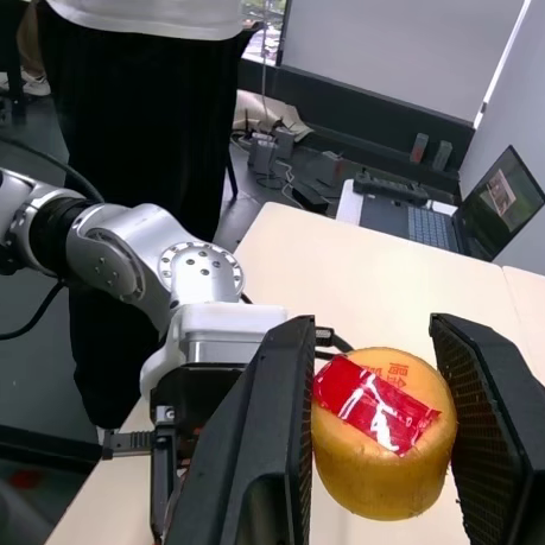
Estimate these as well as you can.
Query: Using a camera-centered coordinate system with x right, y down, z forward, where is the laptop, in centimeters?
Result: (37.7, -17.4, 98.6)
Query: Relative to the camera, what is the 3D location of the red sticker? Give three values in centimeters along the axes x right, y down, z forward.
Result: (0.7, 2.1, 8.0)
